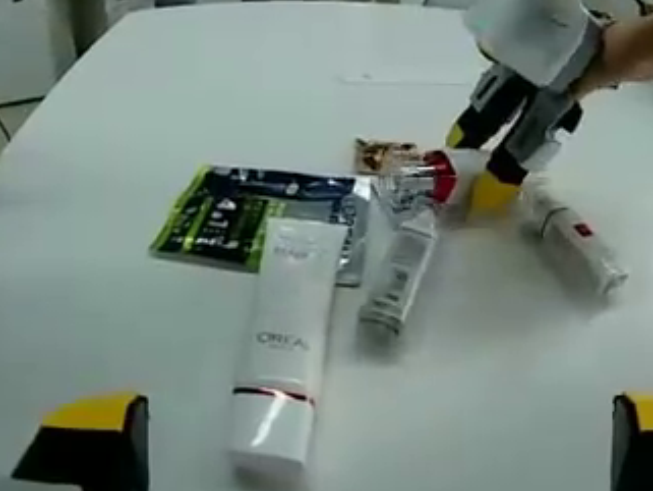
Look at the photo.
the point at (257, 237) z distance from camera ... 0.32 m
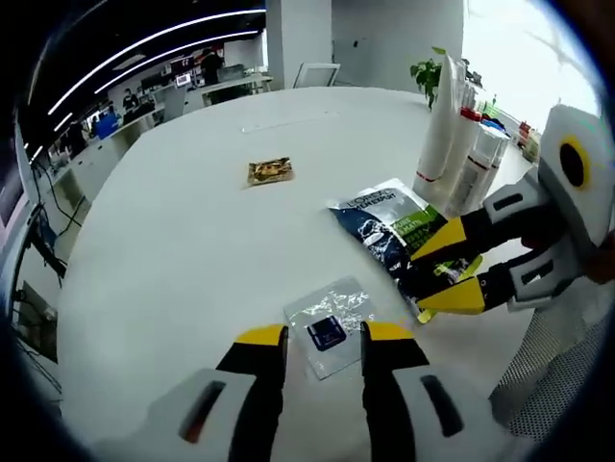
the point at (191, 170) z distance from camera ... 0.30 m
